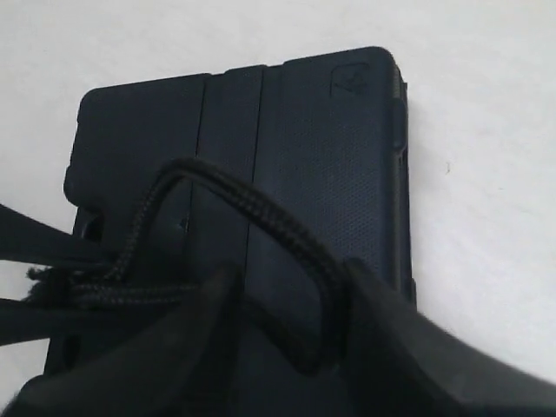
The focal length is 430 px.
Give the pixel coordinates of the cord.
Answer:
(253, 209)

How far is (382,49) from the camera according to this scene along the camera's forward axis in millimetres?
220

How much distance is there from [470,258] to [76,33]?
15.24 inches

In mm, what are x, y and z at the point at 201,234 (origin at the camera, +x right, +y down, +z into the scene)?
(-38, 22, 218)

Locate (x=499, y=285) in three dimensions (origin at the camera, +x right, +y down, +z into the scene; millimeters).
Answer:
(116, 49, 226)

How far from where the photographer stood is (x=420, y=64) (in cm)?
27.4

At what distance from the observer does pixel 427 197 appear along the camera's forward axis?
0.823ft

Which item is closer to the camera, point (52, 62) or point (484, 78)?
point (484, 78)

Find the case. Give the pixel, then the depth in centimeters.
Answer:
[330, 148], 21.0 centimeters

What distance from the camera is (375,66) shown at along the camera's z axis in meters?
0.218

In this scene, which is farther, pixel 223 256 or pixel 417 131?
pixel 417 131

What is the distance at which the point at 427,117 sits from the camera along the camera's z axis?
26.4 centimetres

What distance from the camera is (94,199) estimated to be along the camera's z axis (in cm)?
25.4

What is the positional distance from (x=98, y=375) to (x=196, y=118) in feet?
0.647

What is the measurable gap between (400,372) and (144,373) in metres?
0.039

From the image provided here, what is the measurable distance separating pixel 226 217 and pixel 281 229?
106 millimetres

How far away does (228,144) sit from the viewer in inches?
9.16

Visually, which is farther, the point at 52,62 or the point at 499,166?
the point at 52,62

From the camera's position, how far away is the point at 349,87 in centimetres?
21.8
